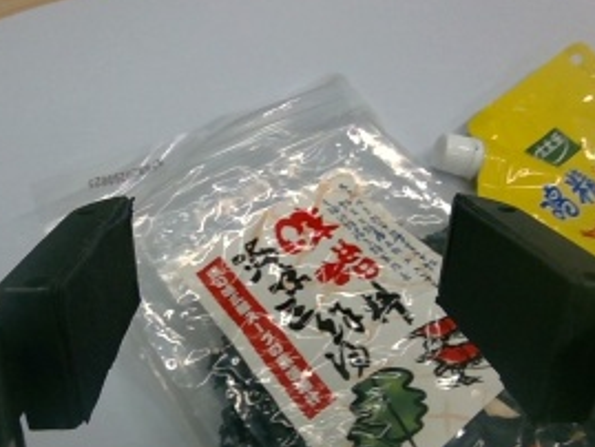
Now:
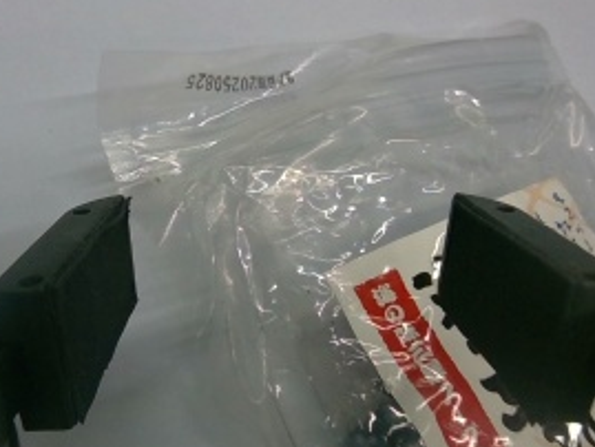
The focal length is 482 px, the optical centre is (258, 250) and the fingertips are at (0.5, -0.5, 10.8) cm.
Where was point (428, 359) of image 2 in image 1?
[240, 302]
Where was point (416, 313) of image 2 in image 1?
[233, 277]
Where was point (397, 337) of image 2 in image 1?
[222, 295]
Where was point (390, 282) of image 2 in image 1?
[217, 264]
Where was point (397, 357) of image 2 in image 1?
[223, 306]
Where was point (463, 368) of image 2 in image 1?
[263, 302]
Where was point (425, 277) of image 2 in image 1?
[240, 257]
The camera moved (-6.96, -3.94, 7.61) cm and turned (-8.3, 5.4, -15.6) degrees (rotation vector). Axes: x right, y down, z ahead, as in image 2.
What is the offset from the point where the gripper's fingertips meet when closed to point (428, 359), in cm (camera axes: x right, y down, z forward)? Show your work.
Same point in image 1: (240, 302)
Lens distortion: small
With the camera's turn undone = (240, 302) rotated by (8.3, -5.4, 15.6) degrees = (191, 220)
Disparity in x = 191 − 428 = -237 px
Pixels from centre = 191 − 258 = -67 px
Depth = (focal length × move right − pixels from centre × move ahead) ÷ disparity = (482 × (-6.96) − (-67) × 7.61) ÷ (-237) = (-3354.72 − (-509.87)) ÷ (-237) = -2844.85 ÷ (-237) = 12.0 cm
Right of the camera = (x − centre x) × depth ÷ focal length = (428 − 258) × 12.0 ÷ 482 = 4.2 cm
Down from the camera = (y − centre y) × depth ÷ focal length = (359 − 250) × 12.0 ÷ 482 = 2.7 cm
Offset = (right, down, depth) − fingertips = (4.2, 2.7, 12.0) − (0.5, -0.5, 10.8) = (3.7, 3.2, 1.2) cm
Between the fingers? no
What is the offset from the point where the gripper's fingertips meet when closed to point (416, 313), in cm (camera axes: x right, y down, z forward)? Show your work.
Same point in image 1: (233, 277)
Lens distortion: small
With the camera's turn undone = (233, 277) rotated by (8.3, -5.4, 15.6) degrees = (190, 194)
Disparity in x = 190 − 416 = -226 px
Pixels from centre = 190 − 258 = -68 px
Depth = (focal length × move right − pixels from centre × move ahead) ÷ disparity = (482 × (-6.96) − (-68) × 7.61) ÷ (-226) = (-3354.72 − (-517.48)) ÷ (-226) = -2837.24 ÷ (-226) = 12.6 cm
Right of the camera = (x − centre x) × depth ÷ focal length = (416 − 258) × 12.6 ÷ 482 = 4.1 cm
Down from the camera = (y − centre y) × depth ÷ focal length = (313 − 250) × 12.6 ÷ 482 = 1.6 cm
Offset = (right, down, depth) − fingertips = (4.1, 1.6, 12.6) − (0.5, -0.5, 10.8) = (3.6, 2.1, 1.8) cm
Between the fingers? no
